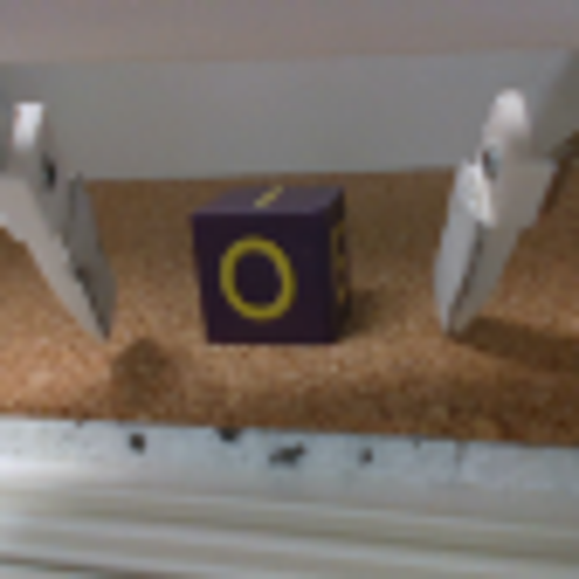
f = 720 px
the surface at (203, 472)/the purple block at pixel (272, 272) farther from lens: The purple block at pixel (272, 272)
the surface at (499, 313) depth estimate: 7.9 inches
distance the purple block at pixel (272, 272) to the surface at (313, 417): 1.8 inches
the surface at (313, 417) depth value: 6.0 inches
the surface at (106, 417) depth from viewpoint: 6.3 inches
